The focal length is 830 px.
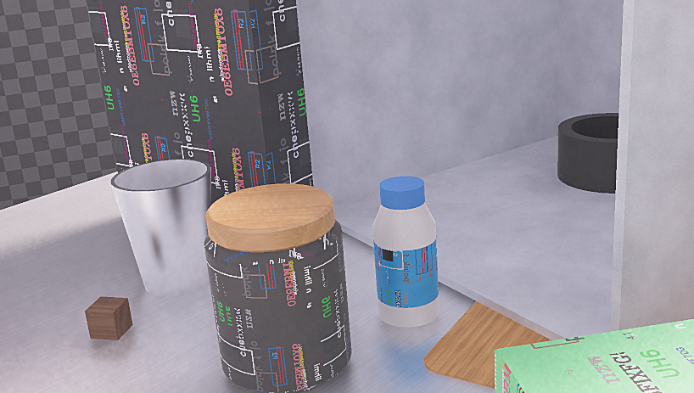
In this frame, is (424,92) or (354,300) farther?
(424,92)

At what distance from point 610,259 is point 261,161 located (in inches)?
11.00

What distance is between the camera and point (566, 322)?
0.546 metres

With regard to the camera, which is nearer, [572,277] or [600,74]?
[572,277]

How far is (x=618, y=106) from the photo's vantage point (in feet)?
2.778

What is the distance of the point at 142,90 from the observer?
2.375 ft

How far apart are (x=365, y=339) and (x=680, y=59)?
0.263 m

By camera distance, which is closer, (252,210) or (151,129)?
(252,210)

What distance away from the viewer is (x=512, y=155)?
0.875 metres

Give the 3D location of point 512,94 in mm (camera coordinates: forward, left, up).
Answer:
(874, -173, 107)

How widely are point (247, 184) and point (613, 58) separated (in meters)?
0.403

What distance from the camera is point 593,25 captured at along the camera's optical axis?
0.847m

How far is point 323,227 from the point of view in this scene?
0.484 meters

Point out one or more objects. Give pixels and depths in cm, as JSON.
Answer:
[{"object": "jar", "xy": [278, 288], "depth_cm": 47.4}, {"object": "cup", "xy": [167, 221], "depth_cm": 61.3}, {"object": "bottle", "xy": [405, 255], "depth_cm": 55.2}, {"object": "cube", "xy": [109, 317], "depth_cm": 57.9}]

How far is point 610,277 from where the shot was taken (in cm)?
60.0

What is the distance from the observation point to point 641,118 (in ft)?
1.468

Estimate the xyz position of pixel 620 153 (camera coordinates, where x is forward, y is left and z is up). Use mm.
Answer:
(452, -148, 23)

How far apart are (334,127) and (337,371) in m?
0.300
